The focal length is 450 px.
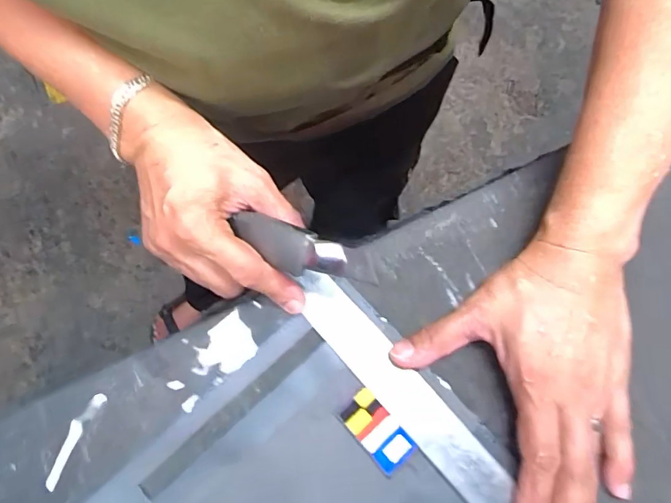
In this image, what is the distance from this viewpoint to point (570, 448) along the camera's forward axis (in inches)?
10.10

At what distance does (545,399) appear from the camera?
0.856 ft

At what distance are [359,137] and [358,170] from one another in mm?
43

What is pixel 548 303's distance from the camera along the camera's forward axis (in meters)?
0.27

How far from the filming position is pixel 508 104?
1.39 meters

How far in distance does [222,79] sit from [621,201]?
0.25 m

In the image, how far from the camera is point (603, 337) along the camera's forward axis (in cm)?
26.7

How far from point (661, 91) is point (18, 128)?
1594 mm

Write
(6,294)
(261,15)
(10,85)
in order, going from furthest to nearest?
(10,85) → (6,294) → (261,15)

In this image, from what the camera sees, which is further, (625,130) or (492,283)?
(492,283)

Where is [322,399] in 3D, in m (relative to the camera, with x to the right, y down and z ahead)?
(-0.008, 0.095, 0.289)

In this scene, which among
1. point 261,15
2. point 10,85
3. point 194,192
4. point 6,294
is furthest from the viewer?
point 10,85

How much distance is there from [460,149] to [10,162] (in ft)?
4.36

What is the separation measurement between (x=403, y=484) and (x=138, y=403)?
17.7 centimetres

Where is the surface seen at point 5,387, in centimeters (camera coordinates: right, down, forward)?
(-85.4, 35.2, 116.3)

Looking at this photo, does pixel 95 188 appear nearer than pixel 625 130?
No

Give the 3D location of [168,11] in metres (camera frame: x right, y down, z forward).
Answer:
(-0.087, -0.125, 0.233)

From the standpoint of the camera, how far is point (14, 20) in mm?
263

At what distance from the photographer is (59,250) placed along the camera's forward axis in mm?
1252

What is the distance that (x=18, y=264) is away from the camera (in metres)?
1.24

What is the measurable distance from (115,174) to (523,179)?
4.189 feet

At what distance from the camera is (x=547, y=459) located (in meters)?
0.26
